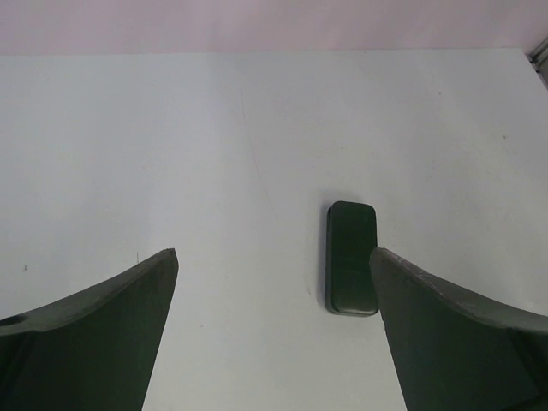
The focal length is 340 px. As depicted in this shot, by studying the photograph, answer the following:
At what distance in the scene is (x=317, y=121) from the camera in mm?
597

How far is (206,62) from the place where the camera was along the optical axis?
61.5cm

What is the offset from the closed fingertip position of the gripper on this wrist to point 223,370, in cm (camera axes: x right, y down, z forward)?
(-6.5, 18.5, 26.6)

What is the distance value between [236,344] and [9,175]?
40.3 centimetres

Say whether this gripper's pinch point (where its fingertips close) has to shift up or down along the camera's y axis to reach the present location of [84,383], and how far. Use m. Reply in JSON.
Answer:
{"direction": "down", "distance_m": 0.023}

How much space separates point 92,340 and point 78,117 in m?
0.555

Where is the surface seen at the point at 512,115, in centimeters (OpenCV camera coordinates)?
(48.3, -19.1, 67.8)

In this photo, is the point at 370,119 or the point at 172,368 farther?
the point at 370,119

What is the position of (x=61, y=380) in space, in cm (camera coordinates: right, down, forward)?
(-4.5, 3.6, 6.9)

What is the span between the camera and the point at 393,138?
607mm

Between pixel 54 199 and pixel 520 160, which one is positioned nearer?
pixel 54 199

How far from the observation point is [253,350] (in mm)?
429

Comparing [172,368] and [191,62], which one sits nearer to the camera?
[172,368]

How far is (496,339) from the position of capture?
2.54 inches

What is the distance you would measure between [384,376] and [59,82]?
674 mm

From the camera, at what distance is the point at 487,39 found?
0.732 metres

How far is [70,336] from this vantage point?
0.072 metres

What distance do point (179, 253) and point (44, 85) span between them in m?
0.370

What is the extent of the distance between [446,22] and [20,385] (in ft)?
2.715

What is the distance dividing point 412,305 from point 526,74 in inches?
34.53

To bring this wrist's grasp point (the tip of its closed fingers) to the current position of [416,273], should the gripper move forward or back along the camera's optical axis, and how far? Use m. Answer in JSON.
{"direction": "back", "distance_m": 0.041}

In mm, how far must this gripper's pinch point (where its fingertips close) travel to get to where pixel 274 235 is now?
349

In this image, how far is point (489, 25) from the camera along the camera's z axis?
2.277ft

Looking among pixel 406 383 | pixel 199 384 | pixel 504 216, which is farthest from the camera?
pixel 504 216

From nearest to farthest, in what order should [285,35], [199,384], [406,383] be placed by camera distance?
[406,383] → [199,384] → [285,35]

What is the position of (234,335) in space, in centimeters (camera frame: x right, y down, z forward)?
(-5.6, 16.5, 43.4)

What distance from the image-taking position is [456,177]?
59.1 cm
